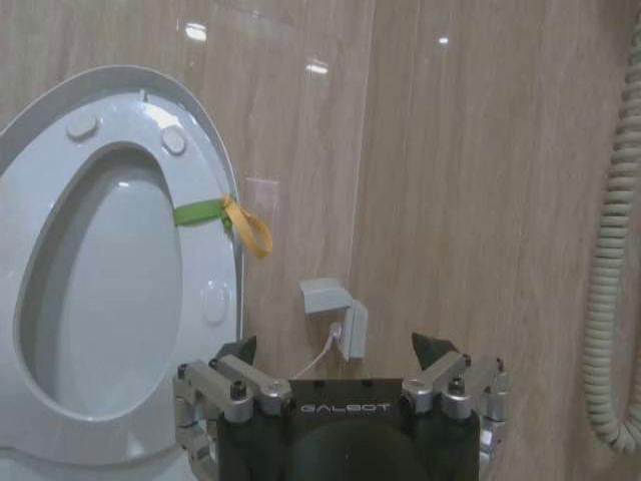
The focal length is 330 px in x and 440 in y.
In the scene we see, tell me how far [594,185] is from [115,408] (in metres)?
0.629

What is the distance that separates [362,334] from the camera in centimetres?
75.6

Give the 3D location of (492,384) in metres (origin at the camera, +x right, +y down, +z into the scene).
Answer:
(0.075, 0.046, 0.142)

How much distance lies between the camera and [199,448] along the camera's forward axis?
14.1cm

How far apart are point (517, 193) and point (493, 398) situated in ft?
0.935

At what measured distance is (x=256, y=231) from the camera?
50.2cm

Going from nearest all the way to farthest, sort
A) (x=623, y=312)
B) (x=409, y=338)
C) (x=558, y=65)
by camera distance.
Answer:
(x=623, y=312)
(x=558, y=65)
(x=409, y=338)

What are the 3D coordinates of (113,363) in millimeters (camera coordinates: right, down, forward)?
(-328, 138, 496)

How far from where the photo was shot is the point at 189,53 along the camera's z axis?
0.774 metres

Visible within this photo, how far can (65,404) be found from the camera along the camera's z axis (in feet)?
1.513

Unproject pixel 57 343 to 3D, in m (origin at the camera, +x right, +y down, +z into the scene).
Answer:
(-0.396, 0.109, 0.472)

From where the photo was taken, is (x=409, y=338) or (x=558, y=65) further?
(x=409, y=338)

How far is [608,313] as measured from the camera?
0.234 meters

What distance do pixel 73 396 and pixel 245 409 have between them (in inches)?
19.79

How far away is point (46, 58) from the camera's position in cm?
69.5

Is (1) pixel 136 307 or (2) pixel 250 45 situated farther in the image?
(2) pixel 250 45

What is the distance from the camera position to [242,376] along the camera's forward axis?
0.442 feet

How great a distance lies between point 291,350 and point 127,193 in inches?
20.19

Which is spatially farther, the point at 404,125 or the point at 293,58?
the point at 293,58

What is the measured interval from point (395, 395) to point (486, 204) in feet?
1.149

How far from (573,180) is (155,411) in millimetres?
543

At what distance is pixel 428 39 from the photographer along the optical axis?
0.584 meters

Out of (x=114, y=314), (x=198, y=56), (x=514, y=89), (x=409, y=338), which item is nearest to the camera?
(x=514, y=89)
